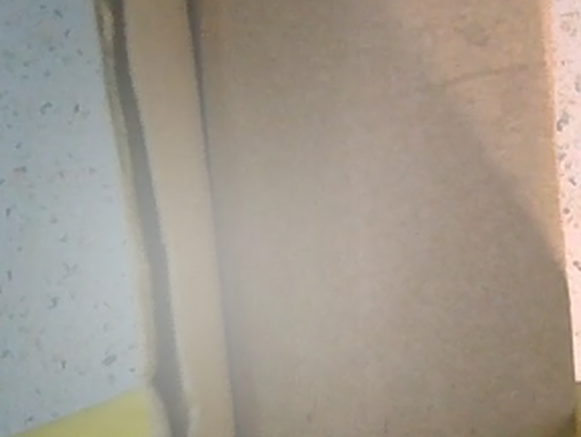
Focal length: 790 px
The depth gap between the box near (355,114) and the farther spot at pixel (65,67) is 19cm.
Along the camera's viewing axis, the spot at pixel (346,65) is 7cm out.
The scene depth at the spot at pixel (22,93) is 27cm.
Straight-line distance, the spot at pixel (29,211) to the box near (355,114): 22cm.
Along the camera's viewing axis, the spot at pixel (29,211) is 27cm out.
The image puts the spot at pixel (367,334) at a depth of 8cm.
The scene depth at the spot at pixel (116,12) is 6cm.
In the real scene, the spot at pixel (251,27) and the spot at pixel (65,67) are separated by 21cm, point to point.
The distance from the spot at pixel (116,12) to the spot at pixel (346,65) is 2cm.
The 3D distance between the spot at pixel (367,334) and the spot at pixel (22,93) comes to 22cm.
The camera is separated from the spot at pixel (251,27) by 7cm.
